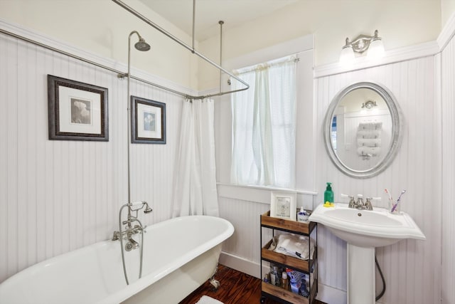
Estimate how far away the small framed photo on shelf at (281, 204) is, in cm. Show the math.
Edge pixels: (283, 192), (283, 218)
Real span across the line of sight ≈ 24.1 cm
Span in pixels = 218 - 192 = 26 px
Focal length ≈ 210 px
Distance = focal length × real span / span in pixels = 210 × 24.1 / 26 = 194.7 cm
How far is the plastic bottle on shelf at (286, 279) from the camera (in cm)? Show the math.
Edge pixels: (284, 271), (286, 289)
Real span across the line of sight ≈ 15.8 cm
Span in pixels = √((286 - 284)² + (289 - 271)²) = 18 px
Distance = focal length × real span / span in pixels = 210 × 15.8 / 18 = 184.3 cm
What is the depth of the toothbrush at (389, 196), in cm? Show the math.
Edge pixels: (386, 188), (391, 206)
Real span across the line of sight ≈ 14.3 cm
Span in pixels = √((391 - 386)² + (206 - 188)²) = 19 px
Distance = focal length × real span / span in pixels = 210 × 14.3 / 19 = 158.1 cm
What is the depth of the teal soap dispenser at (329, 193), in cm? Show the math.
Edge pixels: (328, 182), (328, 206)
Real span across the line of sight ≈ 21.3 cm
Span in pixels = 206 - 182 = 24 px
Distance = focal length × real span / span in pixels = 210 × 21.3 / 24 = 186.4 cm
